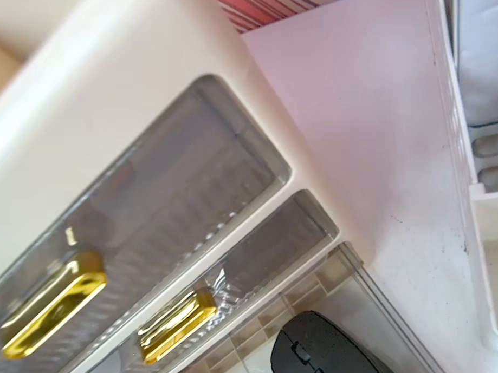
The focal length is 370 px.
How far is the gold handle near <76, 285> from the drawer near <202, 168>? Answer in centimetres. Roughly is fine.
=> 6 cm
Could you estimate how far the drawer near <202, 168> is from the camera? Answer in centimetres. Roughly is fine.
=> 13 cm
